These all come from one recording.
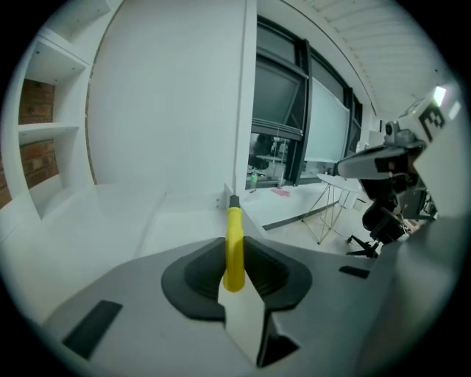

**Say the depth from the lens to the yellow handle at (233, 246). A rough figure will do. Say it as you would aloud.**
Ten centimetres

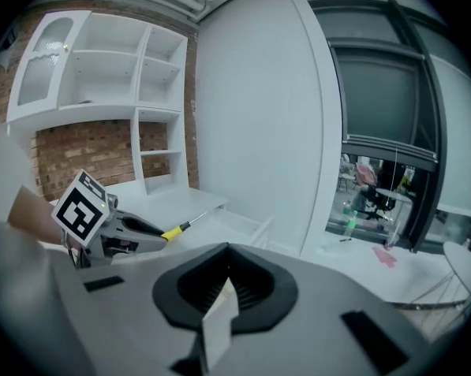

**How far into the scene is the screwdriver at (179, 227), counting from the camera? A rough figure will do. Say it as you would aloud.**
Twenty-three centimetres

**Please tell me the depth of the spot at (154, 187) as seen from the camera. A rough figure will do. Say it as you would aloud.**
Seventy-three centimetres

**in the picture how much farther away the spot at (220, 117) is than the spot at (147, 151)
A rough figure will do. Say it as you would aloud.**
Thirty centimetres

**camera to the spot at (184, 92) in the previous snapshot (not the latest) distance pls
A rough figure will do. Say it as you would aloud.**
Forty-nine centimetres

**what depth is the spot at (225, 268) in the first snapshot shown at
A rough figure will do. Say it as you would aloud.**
Nine centimetres

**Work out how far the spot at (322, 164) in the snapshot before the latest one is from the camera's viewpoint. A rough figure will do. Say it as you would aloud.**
One hundred seventy-eight centimetres

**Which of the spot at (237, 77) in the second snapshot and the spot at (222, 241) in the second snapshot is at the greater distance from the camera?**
The spot at (237, 77) in the second snapshot

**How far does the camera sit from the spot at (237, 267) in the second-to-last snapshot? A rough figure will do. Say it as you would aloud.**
Nine centimetres

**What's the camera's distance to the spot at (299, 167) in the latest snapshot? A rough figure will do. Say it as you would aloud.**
Sixty-one centimetres

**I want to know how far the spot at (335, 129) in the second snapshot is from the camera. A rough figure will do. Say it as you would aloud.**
Forty-four centimetres

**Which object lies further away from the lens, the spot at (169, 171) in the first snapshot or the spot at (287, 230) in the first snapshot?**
The spot at (287, 230) in the first snapshot

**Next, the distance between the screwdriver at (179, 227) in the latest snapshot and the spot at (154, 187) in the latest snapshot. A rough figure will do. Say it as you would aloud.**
Sixty-seven centimetres

